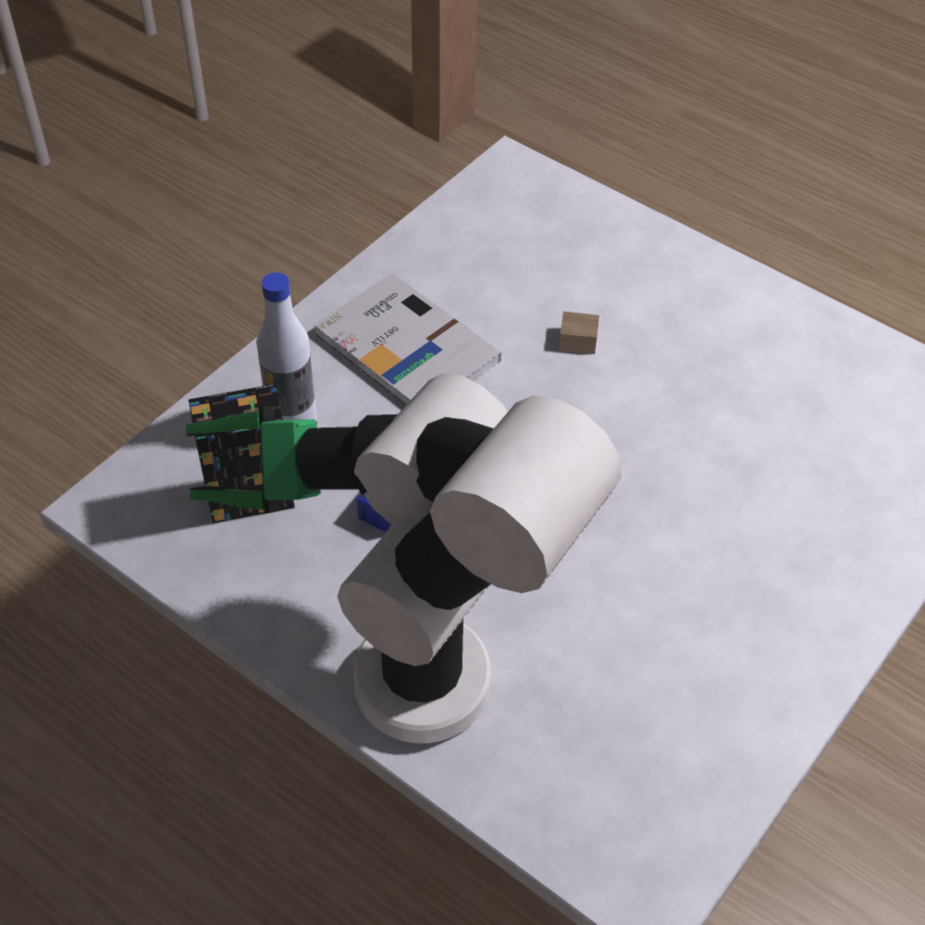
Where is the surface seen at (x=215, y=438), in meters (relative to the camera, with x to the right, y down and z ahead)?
(-0.265, -0.025, 1.513)

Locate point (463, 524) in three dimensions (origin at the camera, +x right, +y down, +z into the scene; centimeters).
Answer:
(0.1, 4.9, 111.2)

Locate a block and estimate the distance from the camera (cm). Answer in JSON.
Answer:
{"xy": [579, 332], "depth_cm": 178.3}

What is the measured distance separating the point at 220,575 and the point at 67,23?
2.428 meters

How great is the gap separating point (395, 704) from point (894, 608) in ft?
1.868

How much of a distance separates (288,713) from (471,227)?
34.67 inches

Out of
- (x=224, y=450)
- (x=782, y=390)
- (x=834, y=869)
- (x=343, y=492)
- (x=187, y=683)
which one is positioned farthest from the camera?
(x=187, y=683)

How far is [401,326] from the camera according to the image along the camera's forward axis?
1804mm

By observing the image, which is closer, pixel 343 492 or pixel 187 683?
pixel 343 492

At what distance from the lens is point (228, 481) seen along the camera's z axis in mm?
1572

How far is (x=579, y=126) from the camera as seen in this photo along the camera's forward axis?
10.856ft

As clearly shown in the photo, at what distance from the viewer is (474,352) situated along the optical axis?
1776 millimetres

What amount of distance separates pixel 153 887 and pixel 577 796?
975 mm

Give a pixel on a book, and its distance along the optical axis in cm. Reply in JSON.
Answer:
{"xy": [404, 339], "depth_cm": 179.0}

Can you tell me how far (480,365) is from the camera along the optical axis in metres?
1.762

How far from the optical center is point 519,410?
1.142m

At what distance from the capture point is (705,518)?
1.638 metres

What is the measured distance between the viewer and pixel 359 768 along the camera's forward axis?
226.0cm
